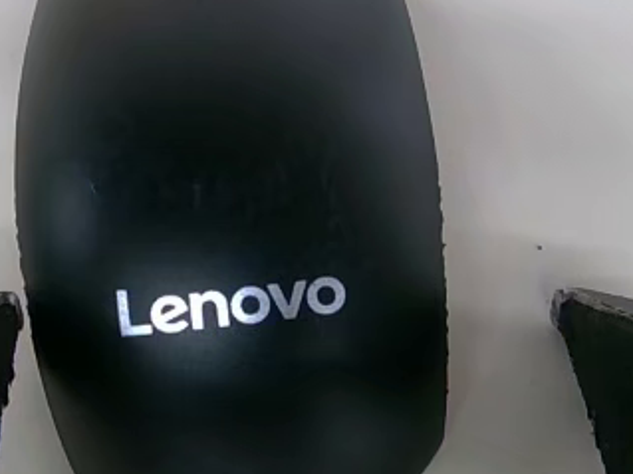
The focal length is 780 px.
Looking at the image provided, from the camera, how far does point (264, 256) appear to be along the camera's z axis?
88 millimetres

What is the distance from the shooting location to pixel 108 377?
0.284 feet

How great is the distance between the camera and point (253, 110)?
9.4 centimetres

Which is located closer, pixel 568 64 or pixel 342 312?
pixel 342 312

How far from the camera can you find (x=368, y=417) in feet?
0.29

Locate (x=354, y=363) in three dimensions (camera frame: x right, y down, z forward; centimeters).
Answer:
(0.4, 1.4, 8.9)

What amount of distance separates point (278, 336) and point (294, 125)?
26mm

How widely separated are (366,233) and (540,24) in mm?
51

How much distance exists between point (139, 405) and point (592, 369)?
54 mm

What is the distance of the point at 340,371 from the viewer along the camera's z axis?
88 millimetres

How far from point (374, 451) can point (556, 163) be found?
4.9 centimetres

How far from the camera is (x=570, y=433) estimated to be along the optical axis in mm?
99

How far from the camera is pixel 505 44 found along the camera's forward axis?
120 mm

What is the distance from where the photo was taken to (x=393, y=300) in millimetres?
92

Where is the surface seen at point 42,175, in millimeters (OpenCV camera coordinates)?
(-35, -8, 97)

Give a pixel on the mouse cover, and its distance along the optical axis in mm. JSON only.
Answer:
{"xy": [233, 193], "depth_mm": 90}

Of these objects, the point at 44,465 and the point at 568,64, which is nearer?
the point at 44,465
